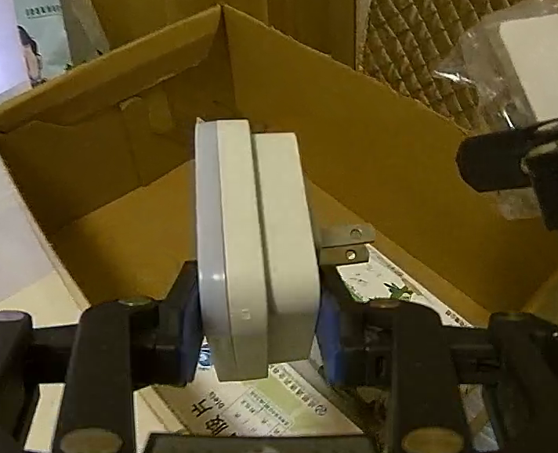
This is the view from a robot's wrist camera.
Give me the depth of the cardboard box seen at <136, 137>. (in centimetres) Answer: 45.5
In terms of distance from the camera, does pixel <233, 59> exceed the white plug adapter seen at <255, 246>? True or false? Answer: True.
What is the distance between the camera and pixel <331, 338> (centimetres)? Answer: 11.9
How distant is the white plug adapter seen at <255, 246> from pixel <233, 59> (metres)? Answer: 0.370
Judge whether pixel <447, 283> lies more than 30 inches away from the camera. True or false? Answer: False.
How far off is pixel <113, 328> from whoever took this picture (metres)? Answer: 0.096
